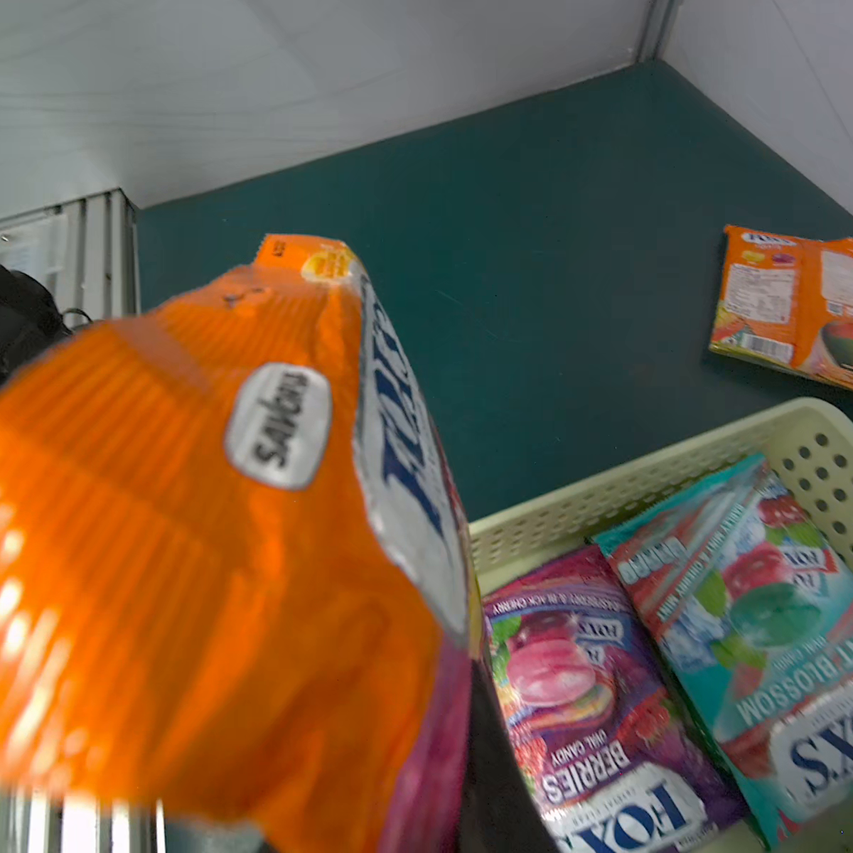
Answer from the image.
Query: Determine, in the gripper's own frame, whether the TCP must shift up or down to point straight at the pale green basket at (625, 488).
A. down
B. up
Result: A.
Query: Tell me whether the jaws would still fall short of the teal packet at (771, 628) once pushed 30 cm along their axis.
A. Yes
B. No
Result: B.
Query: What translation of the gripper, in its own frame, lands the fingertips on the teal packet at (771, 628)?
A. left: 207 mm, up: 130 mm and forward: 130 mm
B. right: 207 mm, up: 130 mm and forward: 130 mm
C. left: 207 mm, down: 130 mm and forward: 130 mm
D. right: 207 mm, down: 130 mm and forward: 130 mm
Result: D.
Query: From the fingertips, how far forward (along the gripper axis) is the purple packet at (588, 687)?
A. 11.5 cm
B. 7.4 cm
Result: A.
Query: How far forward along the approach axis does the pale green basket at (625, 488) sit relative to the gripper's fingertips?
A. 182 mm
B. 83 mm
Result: A.
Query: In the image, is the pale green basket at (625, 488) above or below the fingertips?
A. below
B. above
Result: B.
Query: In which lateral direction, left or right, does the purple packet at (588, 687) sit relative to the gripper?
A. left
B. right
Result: B.
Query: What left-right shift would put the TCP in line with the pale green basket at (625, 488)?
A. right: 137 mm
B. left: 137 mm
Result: A.
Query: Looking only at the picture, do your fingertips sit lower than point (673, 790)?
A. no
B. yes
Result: A.
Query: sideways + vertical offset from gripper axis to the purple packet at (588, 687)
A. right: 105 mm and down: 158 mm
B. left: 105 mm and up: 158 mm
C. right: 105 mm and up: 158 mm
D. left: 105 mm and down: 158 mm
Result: A.
